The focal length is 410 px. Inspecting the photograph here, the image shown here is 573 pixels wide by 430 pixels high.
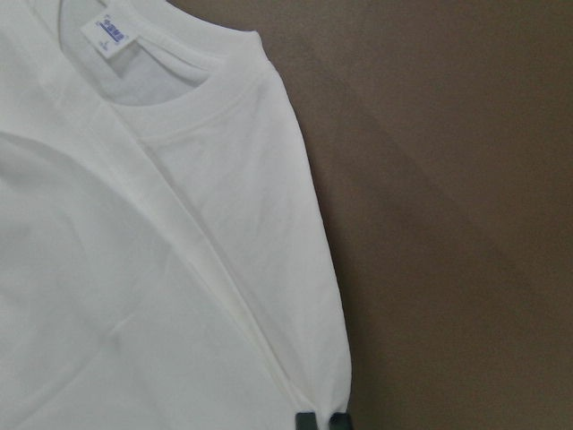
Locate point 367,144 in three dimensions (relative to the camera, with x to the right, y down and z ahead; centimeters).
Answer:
(4.3, -3.7, 22.4)

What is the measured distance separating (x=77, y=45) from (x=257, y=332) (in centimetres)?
21.5

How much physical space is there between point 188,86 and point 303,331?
157mm

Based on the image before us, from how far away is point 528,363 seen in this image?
19.8 centimetres

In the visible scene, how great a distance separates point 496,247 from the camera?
206 mm

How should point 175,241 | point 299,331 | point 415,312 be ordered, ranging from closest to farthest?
point 299,331 → point 415,312 → point 175,241

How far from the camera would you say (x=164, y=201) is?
237mm

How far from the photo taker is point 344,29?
233 millimetres

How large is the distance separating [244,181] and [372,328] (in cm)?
10.4

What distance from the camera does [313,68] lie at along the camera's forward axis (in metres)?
0.235

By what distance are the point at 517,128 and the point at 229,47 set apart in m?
0.164

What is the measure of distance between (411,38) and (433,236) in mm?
108

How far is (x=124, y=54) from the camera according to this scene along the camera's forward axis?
10.17 inches

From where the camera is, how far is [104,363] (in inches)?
9.53

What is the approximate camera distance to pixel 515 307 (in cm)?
20.2

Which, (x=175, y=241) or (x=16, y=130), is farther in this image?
(x=16, y=130)

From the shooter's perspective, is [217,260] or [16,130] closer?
[217,260]

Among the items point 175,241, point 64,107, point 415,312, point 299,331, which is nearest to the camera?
point 299,331

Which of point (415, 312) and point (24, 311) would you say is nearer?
point (415, 312)

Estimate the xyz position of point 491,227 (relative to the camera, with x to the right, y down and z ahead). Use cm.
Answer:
(10.2, 0.7, 20.7)

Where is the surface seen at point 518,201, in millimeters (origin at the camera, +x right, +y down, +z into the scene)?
(115, -6, 206)

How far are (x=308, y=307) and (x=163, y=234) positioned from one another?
9.7cm

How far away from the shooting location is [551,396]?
7.68 inches
